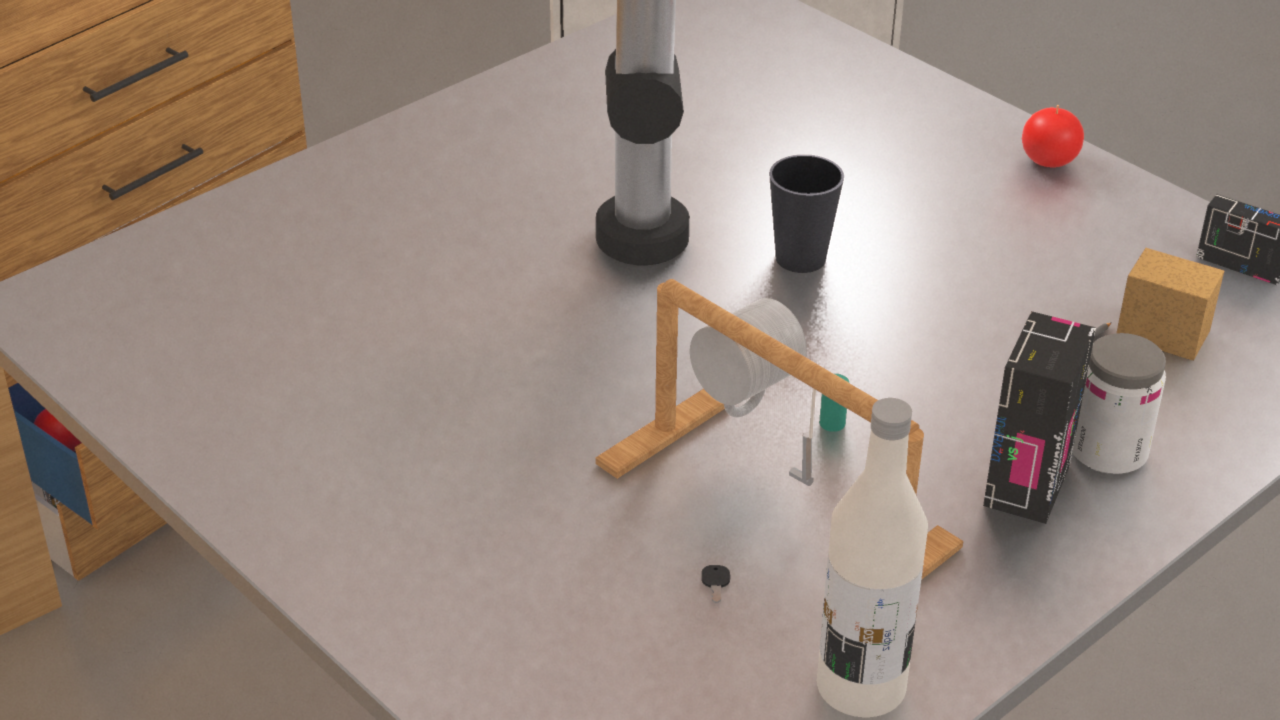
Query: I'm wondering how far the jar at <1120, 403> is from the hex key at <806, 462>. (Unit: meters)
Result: Measured in 3D, the distance from the hex key at <806, 462> to the jar at <1120, 403> is 0.30m.
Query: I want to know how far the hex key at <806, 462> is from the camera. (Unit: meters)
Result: The camera sees the hex key at <806, 462> at a depth of 1.76m.
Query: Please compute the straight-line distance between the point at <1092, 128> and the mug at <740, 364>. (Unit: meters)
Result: In the real scene, the point at <1092, 128> and the mug at <740, 364> are separated by 2.59m, point to point.
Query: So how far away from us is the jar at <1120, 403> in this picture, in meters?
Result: In this image, the depth of the jar at <1120, 403> is roughly 1.81m.
